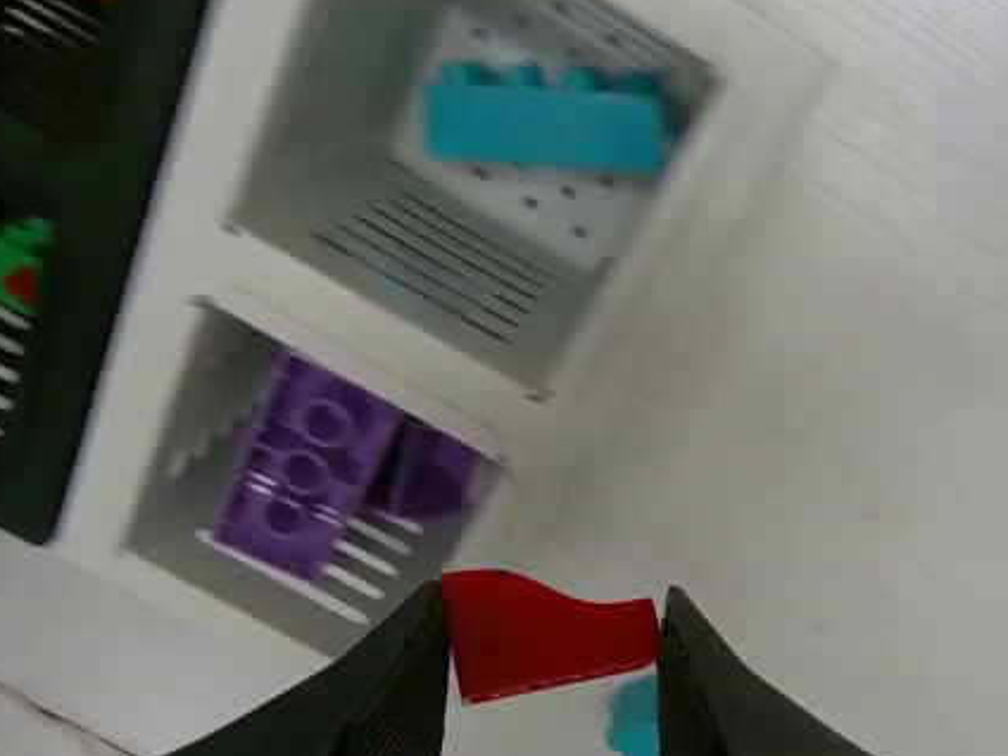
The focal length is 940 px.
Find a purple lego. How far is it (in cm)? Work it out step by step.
Pixel: (322, 436)
Opposite edges: (248, 443), (363, 499)
Size in pixels = sqrt((363 - 248)^2 + (499 - 443)^2) = 128 px
True size ≈ 3.2 cm
Depth = focal length * true size / size in pixels = 940 * 3.2 / 128 = 23.5 cm
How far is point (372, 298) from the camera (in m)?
0.20
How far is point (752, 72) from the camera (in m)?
0.17
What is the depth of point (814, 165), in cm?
29.4
